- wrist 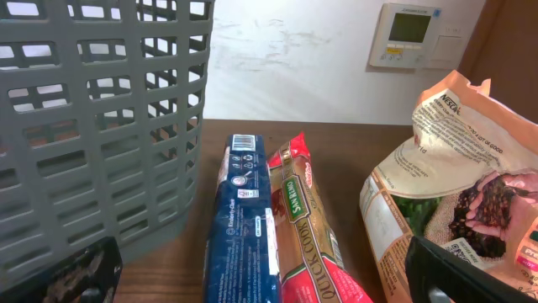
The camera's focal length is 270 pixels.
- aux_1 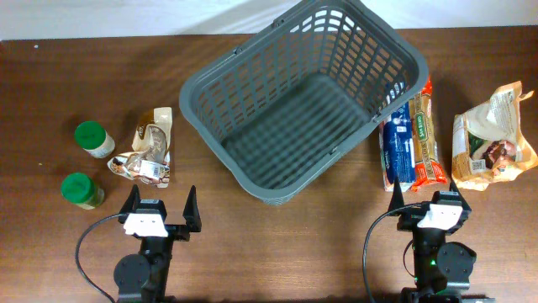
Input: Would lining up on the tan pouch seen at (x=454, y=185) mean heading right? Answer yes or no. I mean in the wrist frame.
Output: yes
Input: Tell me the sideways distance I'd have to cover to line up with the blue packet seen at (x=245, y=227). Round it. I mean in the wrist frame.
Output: With respect to the gripper tips, the lateral displacement of the blue packet seen at (x=245, y=227) is 2 cm left.
